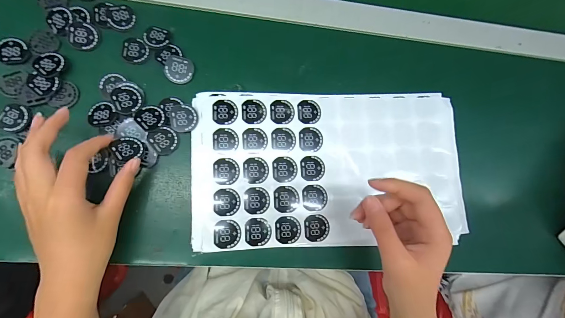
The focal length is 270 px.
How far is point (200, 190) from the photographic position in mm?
293

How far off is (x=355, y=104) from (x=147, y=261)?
11.70 inches

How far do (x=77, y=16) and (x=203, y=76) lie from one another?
0.491 ft

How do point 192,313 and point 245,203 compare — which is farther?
point 192,313

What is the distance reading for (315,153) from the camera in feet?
1.044

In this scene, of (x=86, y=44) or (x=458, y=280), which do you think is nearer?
(x=86, y=44)

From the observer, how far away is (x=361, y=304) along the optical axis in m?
0.371

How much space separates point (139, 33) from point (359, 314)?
1.466ft

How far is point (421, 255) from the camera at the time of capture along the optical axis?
222 mm

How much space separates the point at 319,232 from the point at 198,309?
7.10 inches

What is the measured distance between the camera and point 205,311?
0.328 metres

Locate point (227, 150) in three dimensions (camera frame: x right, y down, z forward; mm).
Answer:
(-62, -10, 303)

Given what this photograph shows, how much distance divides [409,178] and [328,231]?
0.119 meters

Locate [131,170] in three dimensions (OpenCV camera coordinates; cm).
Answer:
(-14.6, 1.1, 25.9)

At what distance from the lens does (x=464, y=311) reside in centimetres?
51.5

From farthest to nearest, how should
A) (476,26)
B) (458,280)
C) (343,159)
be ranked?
(458,280), (476,26), (343,159)

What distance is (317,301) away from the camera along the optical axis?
1.122 feet

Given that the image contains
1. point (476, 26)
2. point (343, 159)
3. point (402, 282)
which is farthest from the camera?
point (476, 26)

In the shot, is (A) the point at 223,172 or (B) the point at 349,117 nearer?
(A) the point at 223,172

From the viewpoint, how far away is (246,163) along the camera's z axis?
0.305 meters

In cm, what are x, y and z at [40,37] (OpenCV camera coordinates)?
(-26.7, -13.4, 29.6)

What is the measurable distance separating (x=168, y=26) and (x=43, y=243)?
255 mm

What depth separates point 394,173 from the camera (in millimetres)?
326
